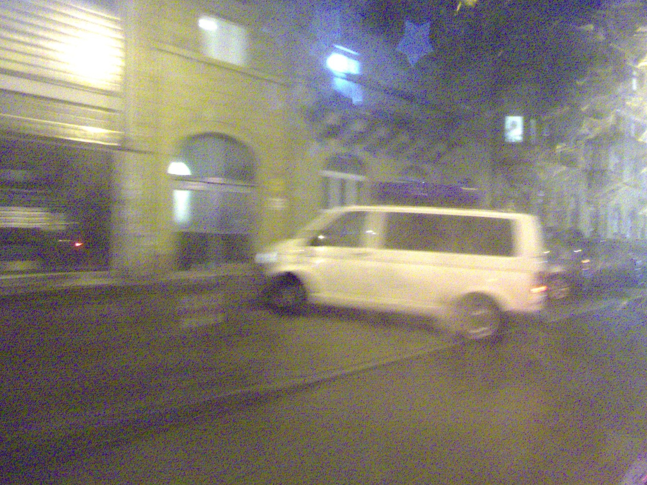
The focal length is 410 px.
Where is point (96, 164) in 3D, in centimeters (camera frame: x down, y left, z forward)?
(-169, 512, 940)

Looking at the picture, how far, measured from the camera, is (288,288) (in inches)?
272

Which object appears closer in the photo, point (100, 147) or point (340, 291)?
point (340, 291)

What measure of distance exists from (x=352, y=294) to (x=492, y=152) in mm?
14947

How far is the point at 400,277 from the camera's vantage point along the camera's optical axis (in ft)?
20.6

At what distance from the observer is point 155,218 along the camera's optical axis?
991 centimetres

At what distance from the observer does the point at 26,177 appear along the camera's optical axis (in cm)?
1008

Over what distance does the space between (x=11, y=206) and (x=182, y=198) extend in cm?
346

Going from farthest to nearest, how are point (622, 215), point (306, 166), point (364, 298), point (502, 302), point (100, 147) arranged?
point (622, 215) > point (306, 166) > point (100, 147) > point (364, 298) > point (502, 302)

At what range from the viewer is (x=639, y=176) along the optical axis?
31.9 m

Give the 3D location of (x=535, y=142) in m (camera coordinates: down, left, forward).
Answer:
(-4.51, -9.92, 18.81)

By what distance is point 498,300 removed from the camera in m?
5.95

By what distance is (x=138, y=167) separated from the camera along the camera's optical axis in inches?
380

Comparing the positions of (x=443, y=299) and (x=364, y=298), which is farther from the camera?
(x=364, y=298)

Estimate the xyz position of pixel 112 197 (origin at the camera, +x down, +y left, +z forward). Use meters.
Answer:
(-1.00, 4.88, 9.61)

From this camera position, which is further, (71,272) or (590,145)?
(590,145)

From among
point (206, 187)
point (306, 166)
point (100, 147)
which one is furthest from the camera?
point (306, 166)

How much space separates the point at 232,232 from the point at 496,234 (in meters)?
7.43

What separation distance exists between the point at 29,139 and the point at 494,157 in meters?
17.6

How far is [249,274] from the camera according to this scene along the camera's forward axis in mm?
5550

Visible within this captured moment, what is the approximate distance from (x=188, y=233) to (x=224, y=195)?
1428 mm

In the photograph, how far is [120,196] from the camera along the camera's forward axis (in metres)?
9.44

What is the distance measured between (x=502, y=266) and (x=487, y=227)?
1.97 feet
